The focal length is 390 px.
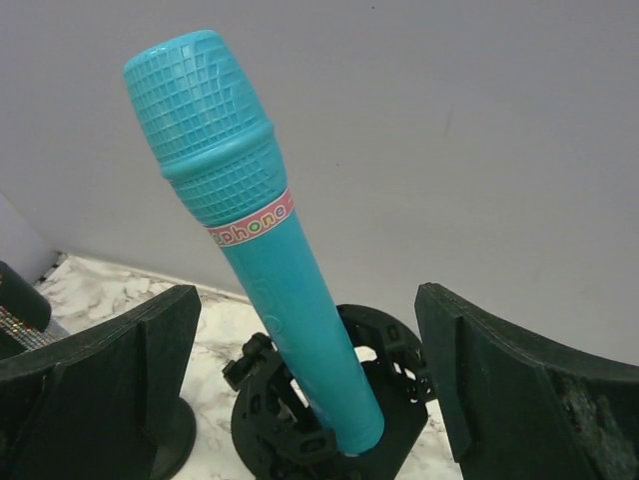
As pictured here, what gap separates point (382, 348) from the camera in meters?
0.20

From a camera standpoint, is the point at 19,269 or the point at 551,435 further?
the point at 19,269

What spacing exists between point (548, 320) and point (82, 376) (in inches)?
17.71

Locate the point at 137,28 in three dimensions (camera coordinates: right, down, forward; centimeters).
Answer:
(-15.5, -17.8, 32.4)

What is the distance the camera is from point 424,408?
0.20m

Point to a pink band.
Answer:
[253, 228]

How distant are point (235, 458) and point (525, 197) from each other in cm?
41.5

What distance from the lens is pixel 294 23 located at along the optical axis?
0.28 m

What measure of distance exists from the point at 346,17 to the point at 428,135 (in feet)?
0.34

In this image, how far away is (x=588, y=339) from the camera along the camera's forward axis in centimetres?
41.7

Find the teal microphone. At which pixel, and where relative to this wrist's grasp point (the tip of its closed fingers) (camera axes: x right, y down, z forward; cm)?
[269,269], offset (-1.4, -0.9, 0.2)

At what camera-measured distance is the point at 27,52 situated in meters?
0.38

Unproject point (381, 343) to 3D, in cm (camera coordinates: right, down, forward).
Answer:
(3.0, 5.1, 19.8)

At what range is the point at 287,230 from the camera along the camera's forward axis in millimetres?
150

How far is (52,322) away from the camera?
264mm

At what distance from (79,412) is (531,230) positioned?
35.2cm

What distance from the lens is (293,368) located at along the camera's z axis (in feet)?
0.59

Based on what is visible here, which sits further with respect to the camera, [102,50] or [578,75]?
[102,50]

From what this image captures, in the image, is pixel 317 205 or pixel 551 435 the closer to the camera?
pixel 551 435
